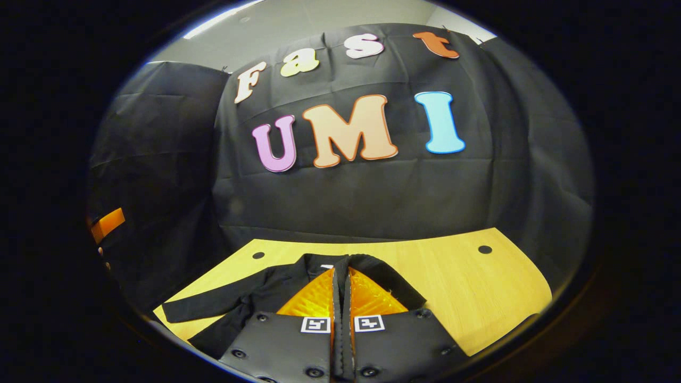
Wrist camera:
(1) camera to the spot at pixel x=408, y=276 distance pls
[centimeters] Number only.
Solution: 42.8
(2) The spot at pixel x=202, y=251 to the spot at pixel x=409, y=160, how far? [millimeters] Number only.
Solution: 1320
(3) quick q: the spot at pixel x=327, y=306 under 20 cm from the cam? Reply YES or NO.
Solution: YES.
